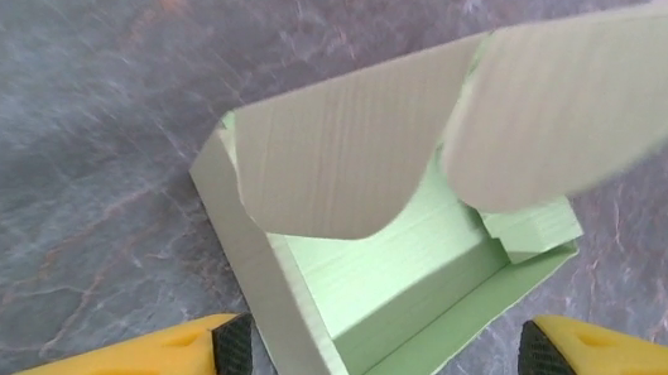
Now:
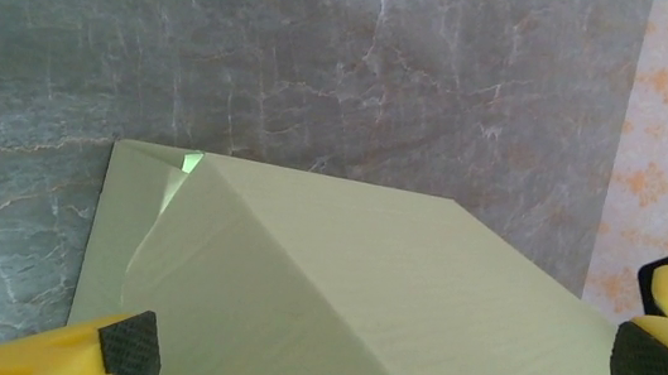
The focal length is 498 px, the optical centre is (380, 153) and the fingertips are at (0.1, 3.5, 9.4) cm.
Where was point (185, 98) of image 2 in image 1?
[175, 130]
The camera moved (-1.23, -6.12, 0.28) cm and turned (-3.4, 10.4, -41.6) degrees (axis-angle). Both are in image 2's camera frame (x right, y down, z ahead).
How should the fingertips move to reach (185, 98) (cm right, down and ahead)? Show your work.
Match in image 1: (175, 130)
Lens distortion: small
Without the rotation = (175, 130) rotated by (3.4, -10.4, 41.6) degrees = (152, -78)
Shift in y = -78 - 98 = -176 px
Pixels from centre = -78 - 153 = -231 px
Depth = (focal length * move down - pixels from centre * move ahead) / shift = (498 * (-6.12) - (-231) * 0.28) / (-176) = (-3047.76 - (-64.68)) / (-176) = -2983.08 / (-176) = 16.9 cm
Right of the camera = (x - centre x) * depth / focal length = (185 - 380) * 16.9 / 498 = -6.6 cm
Down from the camera = (y - centre y) * depth / focal length = (98 - 153) * 16.9 / 498 = -1.9 cm
Offset = (right, down, depth) - fingertips = (-6.6, -1.9, 16.9) - (0.1, 3.5, 9.4) = (-6.7, -5.4, 7.5) cm
Is that point where the fingertips would close? no
